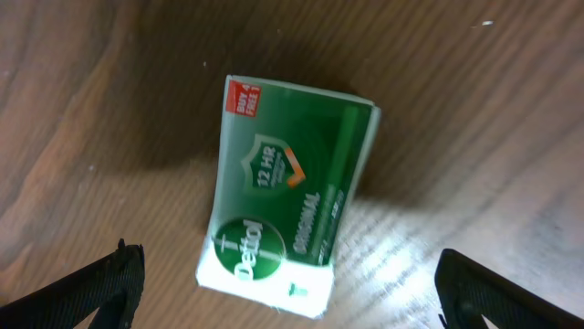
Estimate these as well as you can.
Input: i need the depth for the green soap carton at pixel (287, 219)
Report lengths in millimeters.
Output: 105 mm, roughly.
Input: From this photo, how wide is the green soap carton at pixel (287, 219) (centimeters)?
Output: 4.8 cm wide.
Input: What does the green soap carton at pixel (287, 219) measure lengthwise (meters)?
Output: About 0.083 m, I think.
